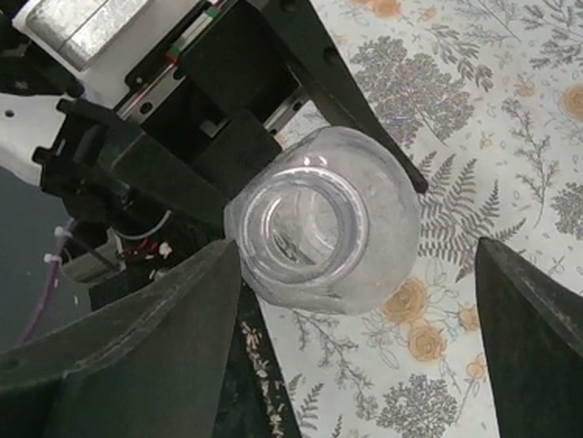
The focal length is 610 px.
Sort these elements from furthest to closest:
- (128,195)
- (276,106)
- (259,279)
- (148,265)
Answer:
1. (148,265)
2. (128,195)
3. (276,106)
4. (259,279)

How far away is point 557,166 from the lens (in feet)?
1.625

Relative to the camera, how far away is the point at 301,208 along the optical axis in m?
0.170

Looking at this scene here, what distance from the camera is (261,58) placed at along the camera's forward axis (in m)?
0.276

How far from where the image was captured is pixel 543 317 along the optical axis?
0.093m

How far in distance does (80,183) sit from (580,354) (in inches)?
18.53

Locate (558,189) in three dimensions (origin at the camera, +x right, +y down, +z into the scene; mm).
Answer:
(222, -24, 486)

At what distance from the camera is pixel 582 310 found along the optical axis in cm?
9.5

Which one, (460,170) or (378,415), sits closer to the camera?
(378,415)

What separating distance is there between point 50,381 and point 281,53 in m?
0.225

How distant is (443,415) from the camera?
0.446 meters

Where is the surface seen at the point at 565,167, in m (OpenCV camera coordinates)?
(0.230, -0.043, 0.492)

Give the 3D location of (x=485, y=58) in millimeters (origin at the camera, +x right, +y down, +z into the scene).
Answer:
(188, -155, 568)

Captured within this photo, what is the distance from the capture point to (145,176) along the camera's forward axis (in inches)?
10.01

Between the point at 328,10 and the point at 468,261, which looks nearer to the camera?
the point at 468,261

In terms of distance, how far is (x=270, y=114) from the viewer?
1.025ft

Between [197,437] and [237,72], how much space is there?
7.44 inches

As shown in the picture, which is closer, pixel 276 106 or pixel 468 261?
pixel 276 106

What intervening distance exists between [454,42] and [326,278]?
1.607 ft

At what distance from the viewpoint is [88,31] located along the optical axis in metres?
0.206

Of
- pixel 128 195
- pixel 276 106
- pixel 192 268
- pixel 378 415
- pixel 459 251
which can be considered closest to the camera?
pixel 192 268

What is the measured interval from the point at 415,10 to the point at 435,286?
0.309 m

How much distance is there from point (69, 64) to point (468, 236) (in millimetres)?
366
